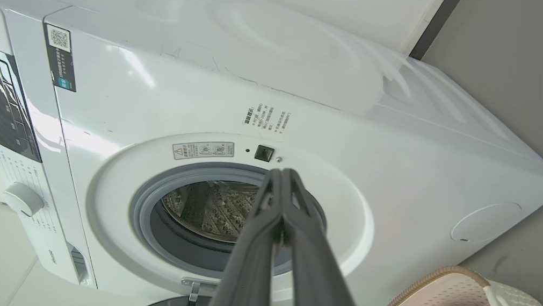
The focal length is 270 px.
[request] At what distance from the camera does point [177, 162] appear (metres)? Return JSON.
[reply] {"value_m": 0.371}
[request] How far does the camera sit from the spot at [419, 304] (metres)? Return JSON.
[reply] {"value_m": 0.478}
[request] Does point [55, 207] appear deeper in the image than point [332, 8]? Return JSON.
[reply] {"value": false}
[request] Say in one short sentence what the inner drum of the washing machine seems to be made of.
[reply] The drum seems to be made of shiny metal.
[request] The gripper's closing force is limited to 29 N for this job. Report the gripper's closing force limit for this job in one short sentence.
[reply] The closing force limit is 29 N.
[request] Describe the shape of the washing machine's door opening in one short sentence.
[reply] The door opening is round.
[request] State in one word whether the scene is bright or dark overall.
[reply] Bright
